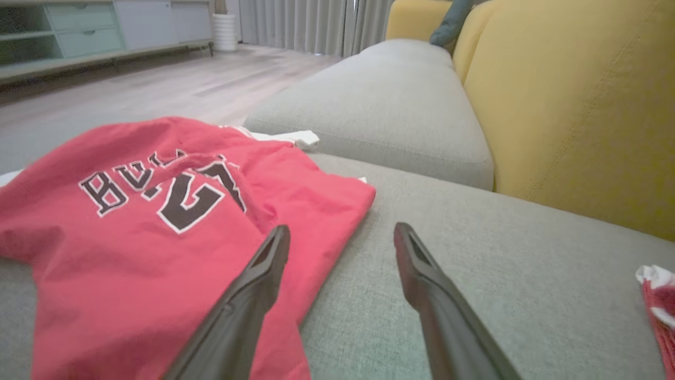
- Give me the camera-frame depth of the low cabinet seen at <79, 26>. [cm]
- approximately 155.7 centimeters
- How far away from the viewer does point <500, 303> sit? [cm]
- approximately 18.3 centimeters
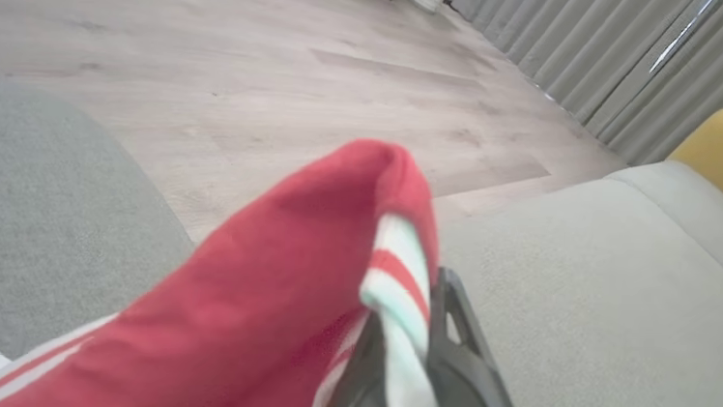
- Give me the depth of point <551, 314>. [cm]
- approximately 49.7 centimeters
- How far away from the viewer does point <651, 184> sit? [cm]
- approximately 136.4 centimeters
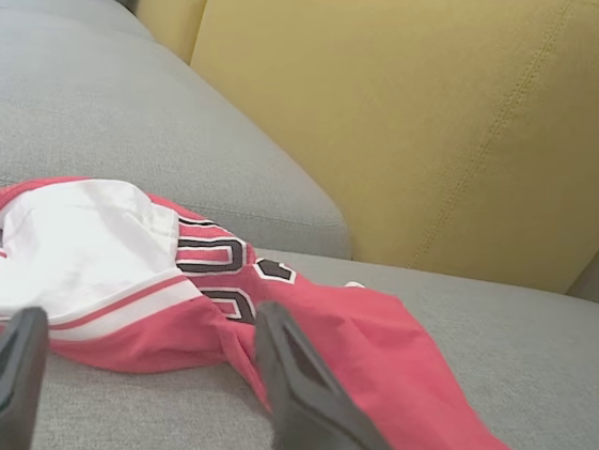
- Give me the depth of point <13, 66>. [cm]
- approximately 76.2 centimeters
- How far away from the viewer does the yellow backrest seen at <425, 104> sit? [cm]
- approximately 74.1 centimeters
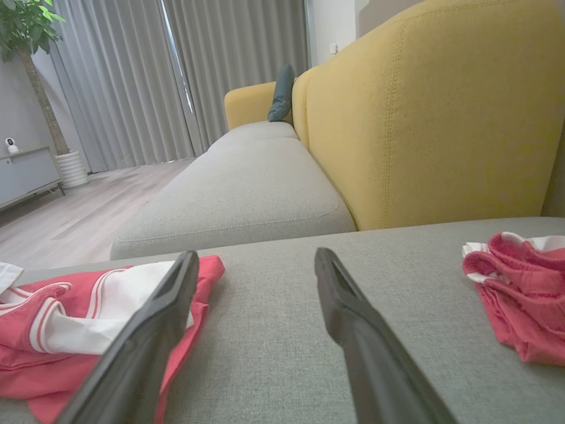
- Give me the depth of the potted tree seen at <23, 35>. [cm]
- approximately 261.1 centimeters
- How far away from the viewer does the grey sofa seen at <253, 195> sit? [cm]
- approximately 68.8 centimeters
